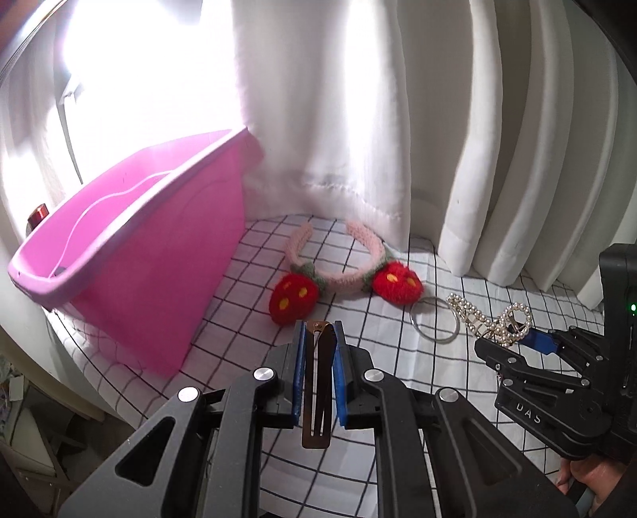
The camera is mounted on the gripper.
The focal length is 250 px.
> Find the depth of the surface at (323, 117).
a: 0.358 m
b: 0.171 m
a
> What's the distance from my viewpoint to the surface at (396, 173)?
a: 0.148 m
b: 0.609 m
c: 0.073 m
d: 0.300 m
d
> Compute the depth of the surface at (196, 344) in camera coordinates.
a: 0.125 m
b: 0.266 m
b
